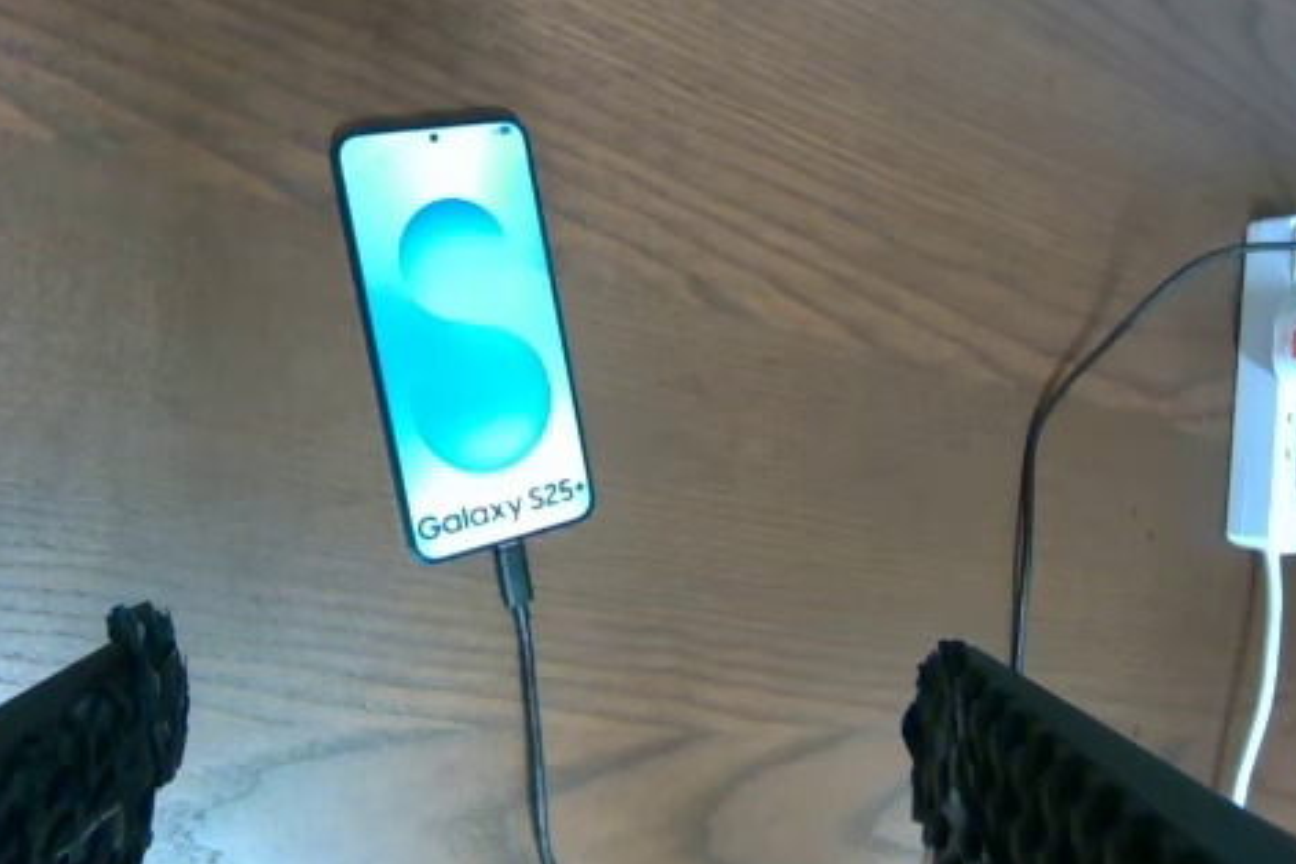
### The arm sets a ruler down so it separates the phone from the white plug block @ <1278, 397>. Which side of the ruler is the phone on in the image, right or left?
Left

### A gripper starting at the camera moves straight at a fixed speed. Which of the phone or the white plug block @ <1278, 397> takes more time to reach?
The white plug block

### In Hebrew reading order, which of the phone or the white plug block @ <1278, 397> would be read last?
The phone

